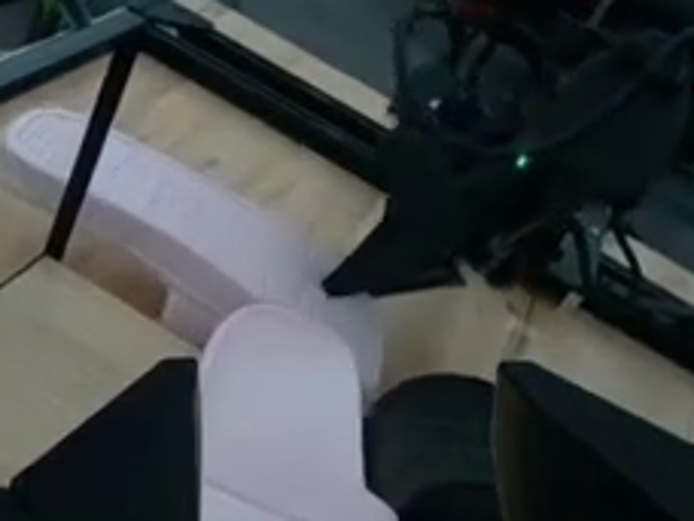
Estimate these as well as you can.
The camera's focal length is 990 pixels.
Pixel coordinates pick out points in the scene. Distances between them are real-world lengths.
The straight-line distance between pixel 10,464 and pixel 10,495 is 0.329 meters.
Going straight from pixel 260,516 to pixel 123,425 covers 0.260 meters.
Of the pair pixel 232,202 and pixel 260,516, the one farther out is pixel 232,202.
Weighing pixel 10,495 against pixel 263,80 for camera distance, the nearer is pixel 10,495.
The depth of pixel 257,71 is 0.854 meters.
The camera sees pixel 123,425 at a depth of 0.085 meters.
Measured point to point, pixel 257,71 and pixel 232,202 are 0.315 meters apart.
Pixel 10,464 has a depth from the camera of 0.375 meters.
